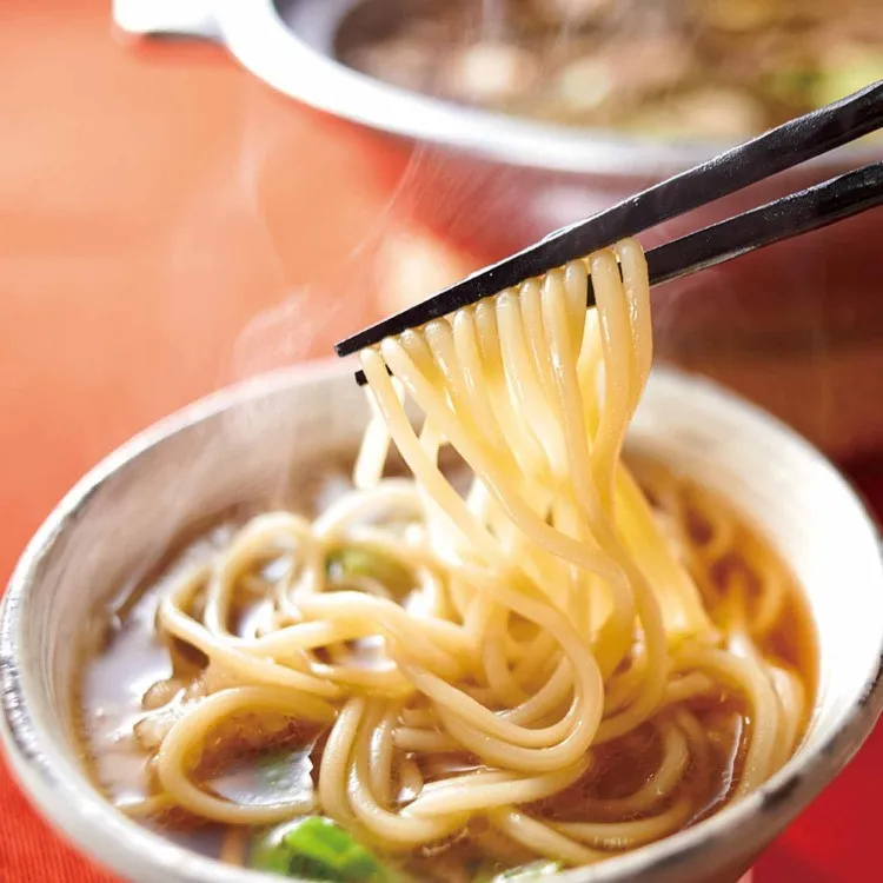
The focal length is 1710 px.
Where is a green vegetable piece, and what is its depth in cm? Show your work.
Position in the image: (371, 568)
Edge pixels: (331, 555), (413, 583)
Apparent size = sqrt((413 - 331)**2 + (583 - 555)**2) = 87 px
Real size ~ 1.4 cm
Distance = focal length * real size / apparent size = 1710 * 1.4 / 87 = 27.5 cm
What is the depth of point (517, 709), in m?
0.247
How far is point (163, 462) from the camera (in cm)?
26.5
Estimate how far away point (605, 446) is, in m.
0.243
